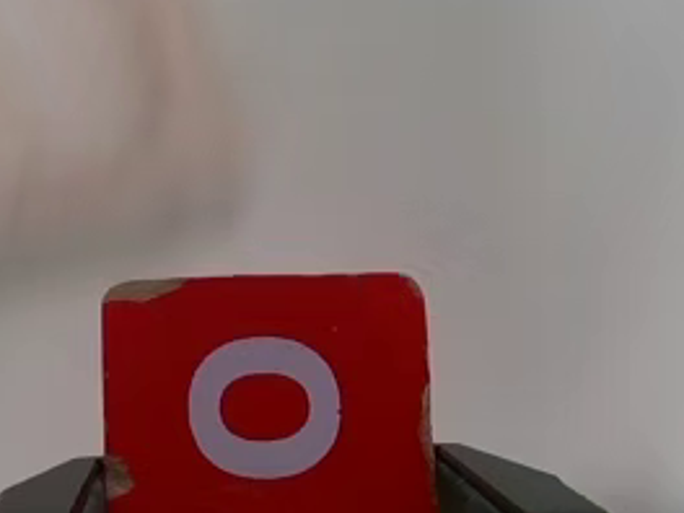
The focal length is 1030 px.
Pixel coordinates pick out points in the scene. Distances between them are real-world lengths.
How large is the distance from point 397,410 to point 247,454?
15 mm

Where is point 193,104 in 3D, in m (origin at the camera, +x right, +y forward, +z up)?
(-0.024, 0.166, 0.024)

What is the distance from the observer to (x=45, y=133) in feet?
0.521

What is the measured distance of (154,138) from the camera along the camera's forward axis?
6.39 inches

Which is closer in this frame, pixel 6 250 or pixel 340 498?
pixel 340 498

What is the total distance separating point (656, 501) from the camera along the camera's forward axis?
0.158 meters

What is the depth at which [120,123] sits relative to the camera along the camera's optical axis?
0.532ft

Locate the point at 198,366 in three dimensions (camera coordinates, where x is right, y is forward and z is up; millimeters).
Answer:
(-14, 98, -11)

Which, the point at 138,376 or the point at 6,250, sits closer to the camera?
the point at 138,376

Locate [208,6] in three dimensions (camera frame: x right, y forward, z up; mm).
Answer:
(-22, 172, 40)

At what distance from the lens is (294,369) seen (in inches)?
3.89

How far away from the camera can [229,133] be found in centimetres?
16.5

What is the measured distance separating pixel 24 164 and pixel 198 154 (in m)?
0.027

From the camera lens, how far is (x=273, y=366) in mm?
99

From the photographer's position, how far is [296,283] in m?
0.102

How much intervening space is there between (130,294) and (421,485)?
0.034 meters

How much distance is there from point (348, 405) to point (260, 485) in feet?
0.038

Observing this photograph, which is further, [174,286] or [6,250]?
[6,250]

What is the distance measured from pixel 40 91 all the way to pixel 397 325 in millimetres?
86

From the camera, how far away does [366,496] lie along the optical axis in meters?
0.096
